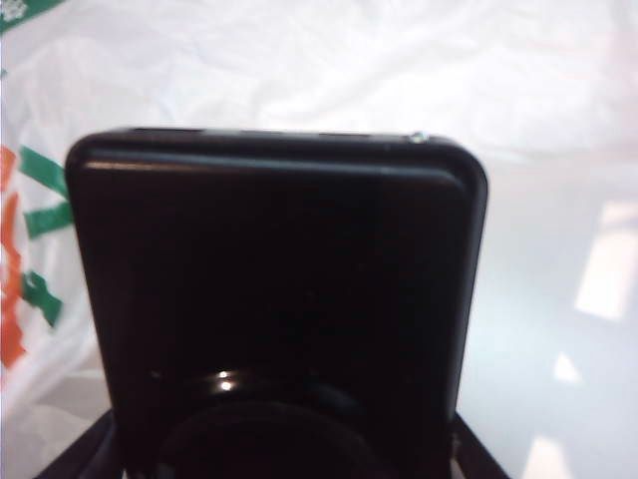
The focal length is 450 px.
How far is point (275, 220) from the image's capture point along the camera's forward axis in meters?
0.07

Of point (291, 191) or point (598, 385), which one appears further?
point (598, 385)

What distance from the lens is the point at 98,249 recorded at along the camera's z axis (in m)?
0.08

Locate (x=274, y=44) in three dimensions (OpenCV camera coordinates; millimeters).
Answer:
(-30, -116, 274)

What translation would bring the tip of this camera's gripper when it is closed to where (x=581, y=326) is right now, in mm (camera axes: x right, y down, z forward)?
(111, -2, 86)

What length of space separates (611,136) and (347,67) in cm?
13.5

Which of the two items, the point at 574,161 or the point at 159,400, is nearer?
the point at 159,400

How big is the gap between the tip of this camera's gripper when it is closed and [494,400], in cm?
13.6

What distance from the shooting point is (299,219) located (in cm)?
7.2

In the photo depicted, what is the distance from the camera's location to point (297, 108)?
26.7 centimetres

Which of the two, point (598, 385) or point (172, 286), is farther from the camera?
point (598, 385)

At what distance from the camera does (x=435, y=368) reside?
0.259ft

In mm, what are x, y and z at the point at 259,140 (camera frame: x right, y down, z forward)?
(-10, -16, 73)

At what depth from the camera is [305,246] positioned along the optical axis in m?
0.07

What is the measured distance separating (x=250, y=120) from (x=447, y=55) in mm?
116

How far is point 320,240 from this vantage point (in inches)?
2.87

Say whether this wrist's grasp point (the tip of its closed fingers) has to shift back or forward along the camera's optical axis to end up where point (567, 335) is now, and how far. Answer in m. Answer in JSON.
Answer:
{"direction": "forward", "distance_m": 0.089}

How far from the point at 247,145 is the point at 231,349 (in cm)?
3.6

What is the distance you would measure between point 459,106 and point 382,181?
165 millimetres

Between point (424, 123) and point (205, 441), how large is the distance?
0.601ft

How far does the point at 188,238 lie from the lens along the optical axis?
0.248 ft

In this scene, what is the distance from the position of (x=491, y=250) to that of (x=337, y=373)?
0.474 ft

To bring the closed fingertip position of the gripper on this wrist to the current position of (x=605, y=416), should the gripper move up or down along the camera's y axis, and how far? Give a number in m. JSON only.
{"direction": "down", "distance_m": 0.032}

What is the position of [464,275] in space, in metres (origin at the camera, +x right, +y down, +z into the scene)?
(0.023, 0.006, 0.073)

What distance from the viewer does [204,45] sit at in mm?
279
